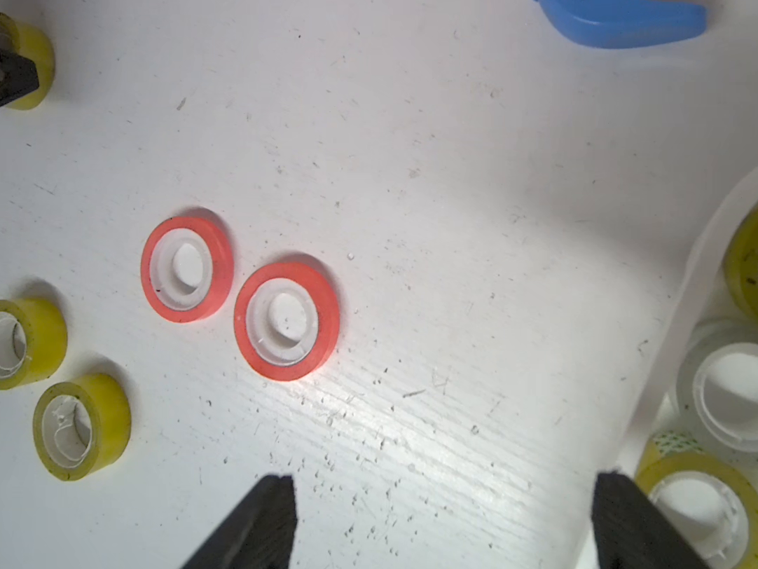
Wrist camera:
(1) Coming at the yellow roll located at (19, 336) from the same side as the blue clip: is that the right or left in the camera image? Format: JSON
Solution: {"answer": "right"}
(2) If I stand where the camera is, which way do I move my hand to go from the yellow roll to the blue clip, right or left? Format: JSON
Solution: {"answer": "right"}
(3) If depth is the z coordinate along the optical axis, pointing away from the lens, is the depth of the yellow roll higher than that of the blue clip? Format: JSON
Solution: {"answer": "yes"}
